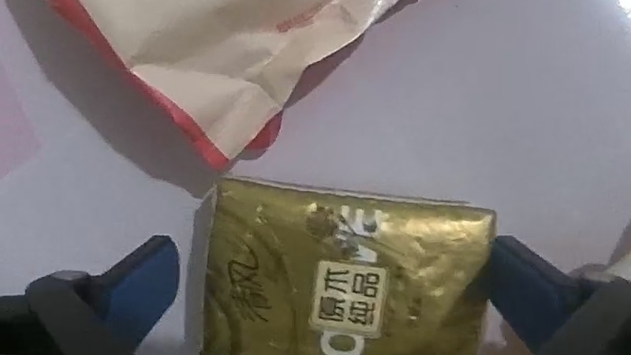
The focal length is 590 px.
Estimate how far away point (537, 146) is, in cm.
16.8
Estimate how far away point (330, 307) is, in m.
0.131
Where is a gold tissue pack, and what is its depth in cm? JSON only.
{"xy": [350, 291], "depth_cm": 13.0}
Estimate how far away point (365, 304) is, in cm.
13.0
